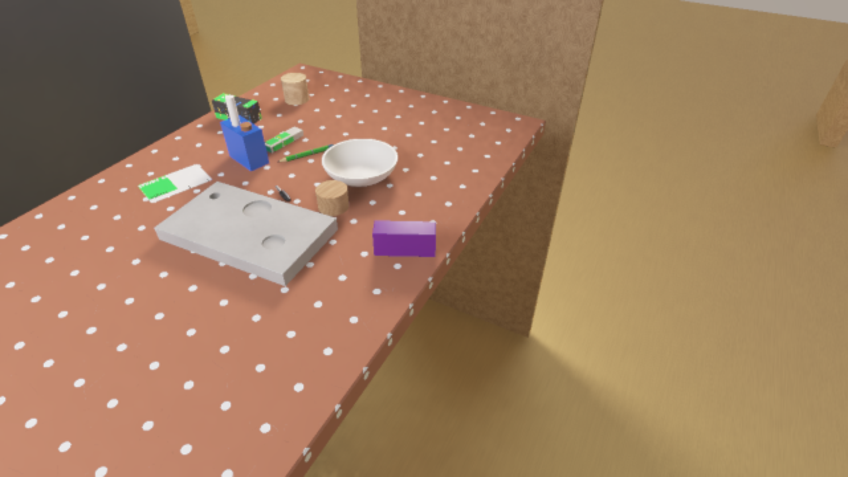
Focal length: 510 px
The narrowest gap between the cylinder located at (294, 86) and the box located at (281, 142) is 101 mm.
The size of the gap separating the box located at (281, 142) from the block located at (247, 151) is 16 mm.
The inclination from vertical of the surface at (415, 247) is 0 degrees.
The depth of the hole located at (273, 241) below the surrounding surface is 3 mm.
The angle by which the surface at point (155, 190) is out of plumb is 90 degrees.
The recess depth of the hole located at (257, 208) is 4 mm.
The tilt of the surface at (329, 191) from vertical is 88 degrees.
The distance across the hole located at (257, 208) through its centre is 36 mm.
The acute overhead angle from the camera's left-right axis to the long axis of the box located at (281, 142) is 54 degrees.
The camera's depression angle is 41 degrees.
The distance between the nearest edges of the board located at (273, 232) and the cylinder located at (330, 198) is 19 mm.
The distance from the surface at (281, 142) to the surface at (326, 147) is 72 mm.
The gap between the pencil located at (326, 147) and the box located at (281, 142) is 31 mm.
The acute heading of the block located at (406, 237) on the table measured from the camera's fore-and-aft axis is 89 degrees.
